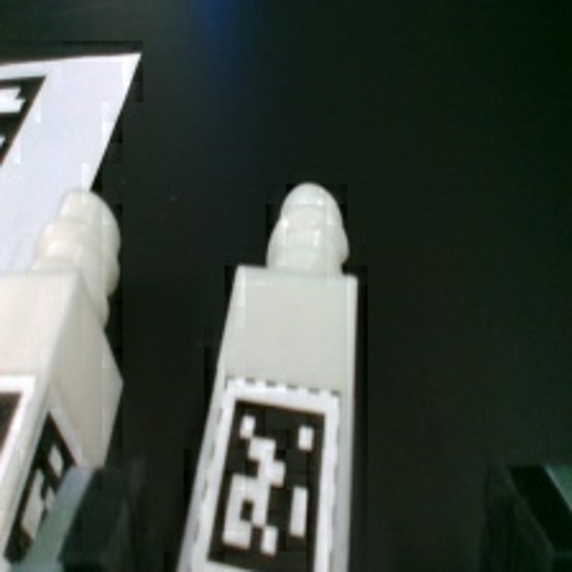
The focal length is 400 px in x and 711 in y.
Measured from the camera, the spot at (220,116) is 0.185 meters away.
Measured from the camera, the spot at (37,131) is 0.193 meters away.
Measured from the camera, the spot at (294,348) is 0.092 meters away.
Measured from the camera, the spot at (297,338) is 0.093 meters away.
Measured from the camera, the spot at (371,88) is 0.184 meters away.
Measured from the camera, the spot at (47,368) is 0.097 meters away.
